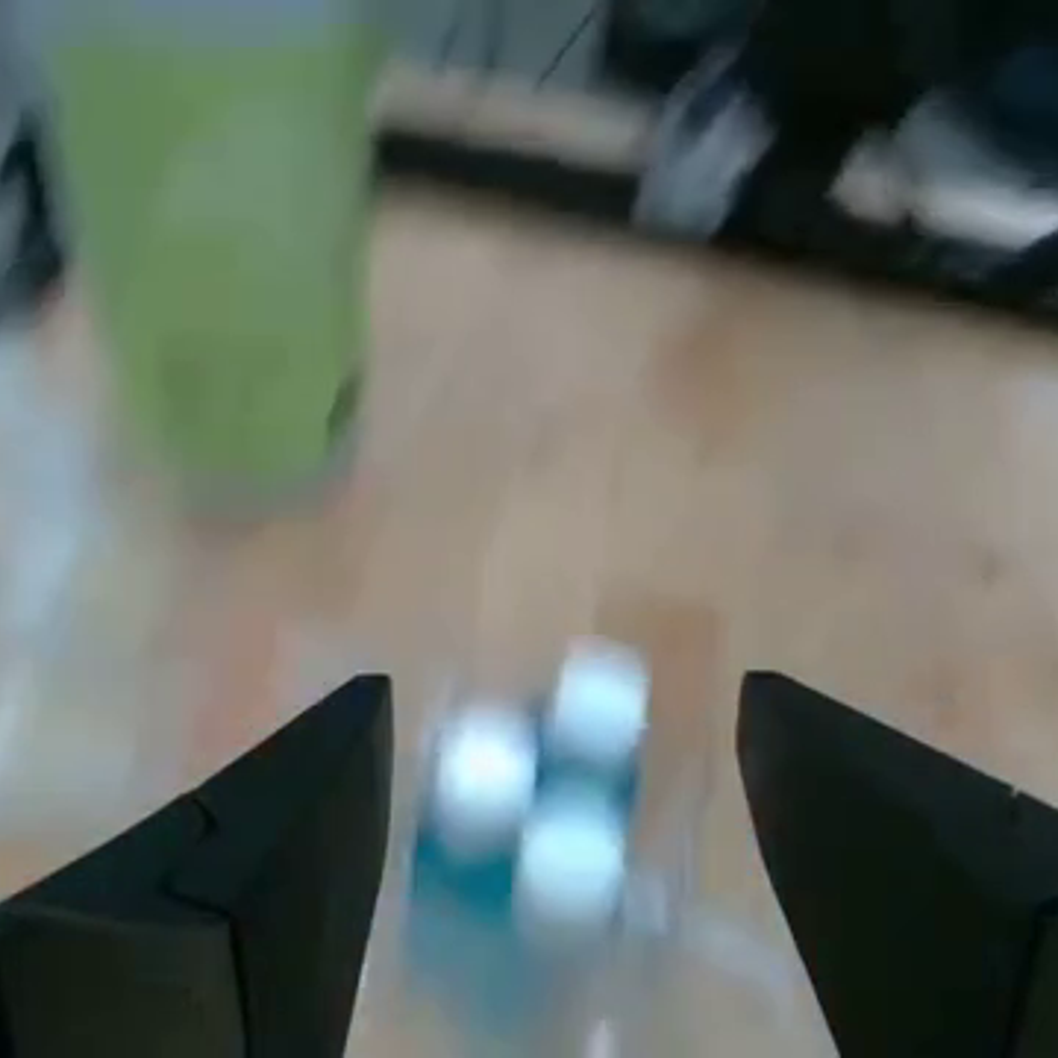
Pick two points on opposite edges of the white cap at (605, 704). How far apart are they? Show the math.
Actual size ≈ 2.1 cm
Edges: (558, 690), (645, 716)
Apparent size = √((645 − 558)² + (716 − 690)²) = 91 px
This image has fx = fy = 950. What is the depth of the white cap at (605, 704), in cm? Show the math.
Depth = focal length × actual size ÷ apparent size = 950 × 2.1 ÷ 91 = 21.9 cm
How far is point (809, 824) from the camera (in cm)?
8.7
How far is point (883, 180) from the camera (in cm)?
58.0
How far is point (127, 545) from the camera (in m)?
0.367
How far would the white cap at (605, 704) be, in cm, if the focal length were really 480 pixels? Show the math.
Depth = focal length × actual size ÷ apparent size = 480 × 2.1 ÷ 91 = 11.1 cm
